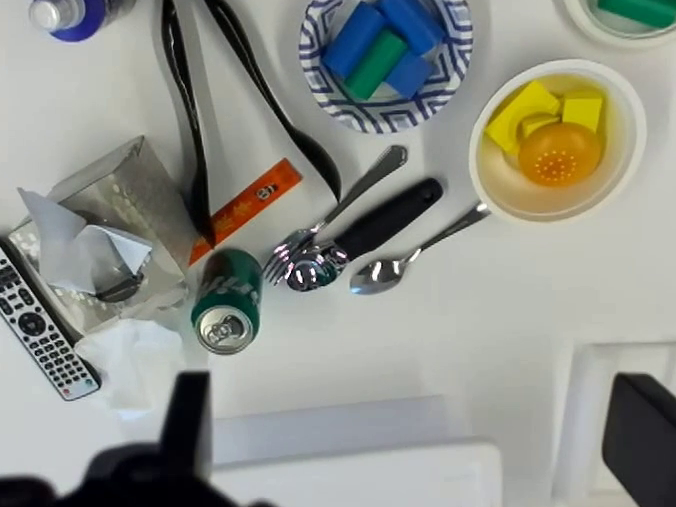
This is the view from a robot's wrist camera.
Determine whether the can at (226, 310) is wider than 4cm.
=> yes
